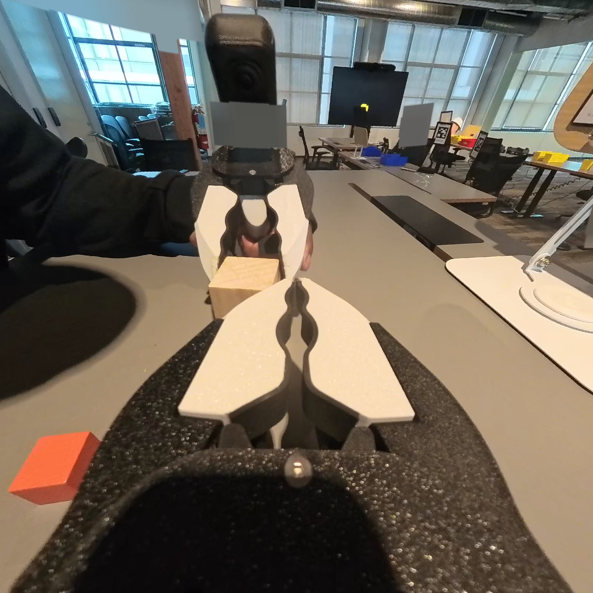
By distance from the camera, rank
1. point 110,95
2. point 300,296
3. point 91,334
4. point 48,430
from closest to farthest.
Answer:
point 300,296 → point 48,430 → point 91,334 → point 110,95

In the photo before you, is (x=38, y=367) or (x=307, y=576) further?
(x=38, y=367)

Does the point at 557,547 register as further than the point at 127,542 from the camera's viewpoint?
Yes

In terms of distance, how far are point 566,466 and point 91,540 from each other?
24.7 centimetres

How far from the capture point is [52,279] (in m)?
0.298

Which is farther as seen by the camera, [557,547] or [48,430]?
[48,430]

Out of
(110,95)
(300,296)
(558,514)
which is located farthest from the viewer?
(110,95)

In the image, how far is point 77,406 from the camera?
0.179 metres

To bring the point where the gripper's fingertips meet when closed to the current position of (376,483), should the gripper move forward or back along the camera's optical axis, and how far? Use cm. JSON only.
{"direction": "back", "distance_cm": 9.6}

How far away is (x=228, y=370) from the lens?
0.073 metres

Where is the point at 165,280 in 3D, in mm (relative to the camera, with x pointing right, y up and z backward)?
(-160, 19, -303)

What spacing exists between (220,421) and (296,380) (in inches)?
5.79

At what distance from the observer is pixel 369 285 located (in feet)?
1.012

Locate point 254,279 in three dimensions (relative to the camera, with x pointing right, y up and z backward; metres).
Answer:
(-0.026, 0.010, -0.155)

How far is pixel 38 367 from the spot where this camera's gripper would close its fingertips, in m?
0.231

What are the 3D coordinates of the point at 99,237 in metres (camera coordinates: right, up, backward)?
(-0.250, 0.074, -0.316)

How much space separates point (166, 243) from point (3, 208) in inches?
6.40

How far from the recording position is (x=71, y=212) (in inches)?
11.57

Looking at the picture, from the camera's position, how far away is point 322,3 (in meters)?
4.442

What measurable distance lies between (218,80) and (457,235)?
42.7 centimetres

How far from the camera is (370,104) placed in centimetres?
475.3

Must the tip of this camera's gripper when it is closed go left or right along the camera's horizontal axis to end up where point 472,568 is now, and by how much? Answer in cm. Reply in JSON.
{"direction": "right", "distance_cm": 2.7}

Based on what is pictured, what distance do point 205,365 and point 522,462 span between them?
211mm

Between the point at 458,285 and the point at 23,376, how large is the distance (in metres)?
0.445

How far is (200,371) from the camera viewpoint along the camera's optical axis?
0.073m

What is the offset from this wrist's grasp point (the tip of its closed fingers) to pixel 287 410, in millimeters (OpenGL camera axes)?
(-6, -94, -39)

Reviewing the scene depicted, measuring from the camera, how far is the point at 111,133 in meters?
4.013
